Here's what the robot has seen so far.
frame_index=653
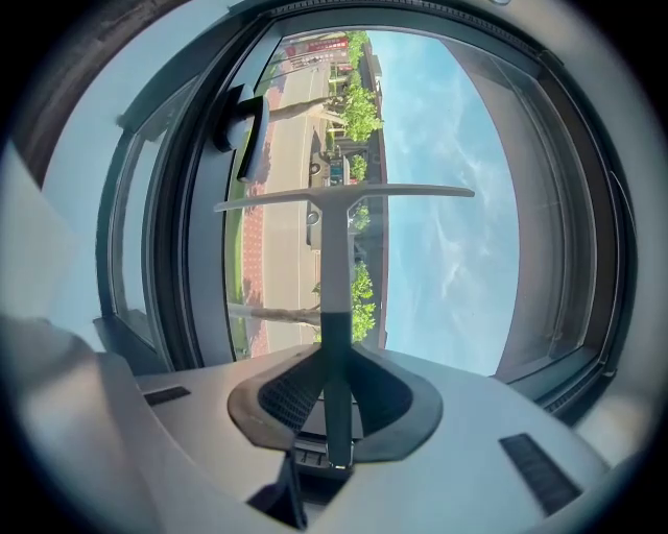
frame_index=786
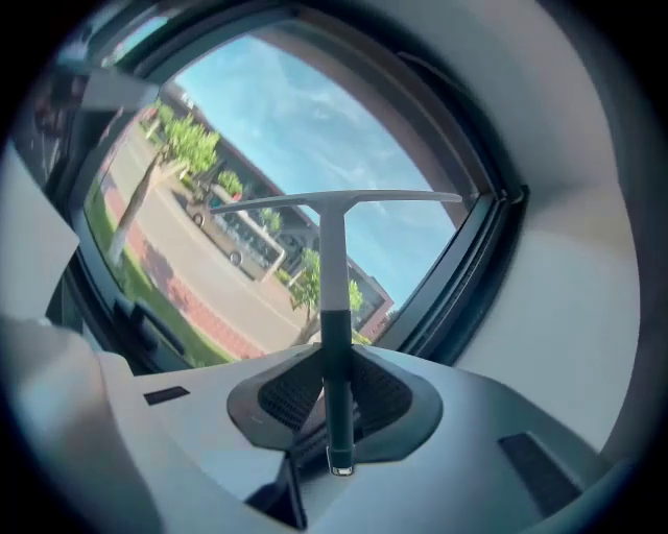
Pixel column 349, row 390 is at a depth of 9.5 centimeters.
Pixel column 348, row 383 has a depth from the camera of 9.5 centimeters.
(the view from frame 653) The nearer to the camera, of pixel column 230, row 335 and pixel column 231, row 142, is pixel column 231, row 142.
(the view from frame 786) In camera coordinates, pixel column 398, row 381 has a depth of 5.8 centimeters.
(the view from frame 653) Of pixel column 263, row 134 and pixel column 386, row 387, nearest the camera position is pixel column 386, row 387.
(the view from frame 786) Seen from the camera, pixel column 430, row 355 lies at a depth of 21.5 centimeters.
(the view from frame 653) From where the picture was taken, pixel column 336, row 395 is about 9.4 centimeters away.
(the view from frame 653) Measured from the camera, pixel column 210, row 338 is 15.9 centimeters away.
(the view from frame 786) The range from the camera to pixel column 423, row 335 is 22.7 centimeters.
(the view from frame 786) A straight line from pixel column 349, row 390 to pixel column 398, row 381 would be 5.5 centimeters long.
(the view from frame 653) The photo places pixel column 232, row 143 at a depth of 14.6 centimeters.
